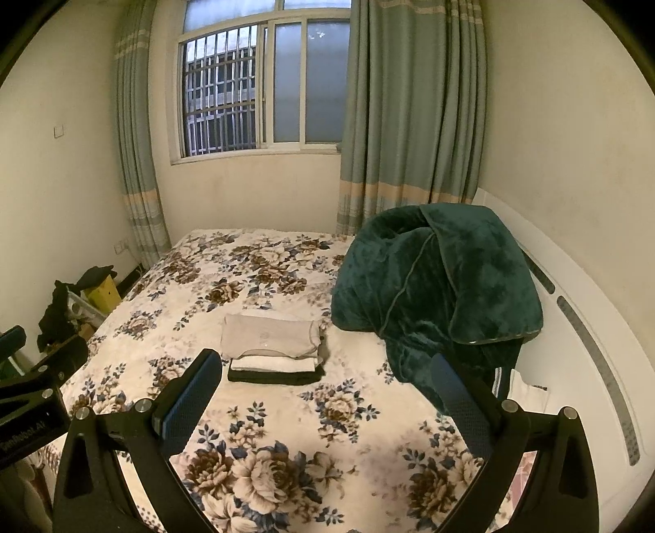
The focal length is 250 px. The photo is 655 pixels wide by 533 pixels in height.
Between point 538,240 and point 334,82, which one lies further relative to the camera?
point 334,82

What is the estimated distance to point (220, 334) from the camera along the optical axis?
873mm

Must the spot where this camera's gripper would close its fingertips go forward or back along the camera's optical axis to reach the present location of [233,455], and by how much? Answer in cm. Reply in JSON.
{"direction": "forward", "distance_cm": 39.3}

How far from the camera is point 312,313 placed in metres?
0.979

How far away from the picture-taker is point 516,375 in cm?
62.7

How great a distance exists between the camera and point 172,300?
1010 millimetres

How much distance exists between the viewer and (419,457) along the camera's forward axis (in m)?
0.534

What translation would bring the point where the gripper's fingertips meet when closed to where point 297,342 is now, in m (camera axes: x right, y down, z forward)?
(-0.085, 0.146, 0.593)

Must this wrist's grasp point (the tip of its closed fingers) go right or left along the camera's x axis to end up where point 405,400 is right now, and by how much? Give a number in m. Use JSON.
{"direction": "right", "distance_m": 0.244}

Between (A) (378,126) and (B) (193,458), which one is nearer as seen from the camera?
(B) (193,458)

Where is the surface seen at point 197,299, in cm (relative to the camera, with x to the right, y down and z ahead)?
(-57.4, 8.5, 102.6)

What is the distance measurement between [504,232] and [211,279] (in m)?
1.319

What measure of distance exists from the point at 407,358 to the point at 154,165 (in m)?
2.175

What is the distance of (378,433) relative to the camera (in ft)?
1.994

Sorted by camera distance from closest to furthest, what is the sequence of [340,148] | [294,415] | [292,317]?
1. [294,415]
2. [292,317]
3. [340,148]

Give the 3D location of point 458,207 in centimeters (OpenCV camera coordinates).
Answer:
(58.9, -32.3, 98.3)

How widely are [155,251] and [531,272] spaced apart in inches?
102.05

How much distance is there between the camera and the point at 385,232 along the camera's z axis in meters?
1.080

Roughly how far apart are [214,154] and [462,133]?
1674 millimetres

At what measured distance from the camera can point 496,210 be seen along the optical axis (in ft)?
3.586

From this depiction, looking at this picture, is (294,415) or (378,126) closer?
(294,415)

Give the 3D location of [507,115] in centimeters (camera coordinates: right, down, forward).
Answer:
(97.7, -88.5, 88.0)

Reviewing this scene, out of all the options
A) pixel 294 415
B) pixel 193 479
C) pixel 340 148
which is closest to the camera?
pixel 193 479

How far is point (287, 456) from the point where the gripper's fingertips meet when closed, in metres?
0.607

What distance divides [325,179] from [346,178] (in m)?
0.185

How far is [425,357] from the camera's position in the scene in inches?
29.75

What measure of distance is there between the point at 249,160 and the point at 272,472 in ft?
5.635
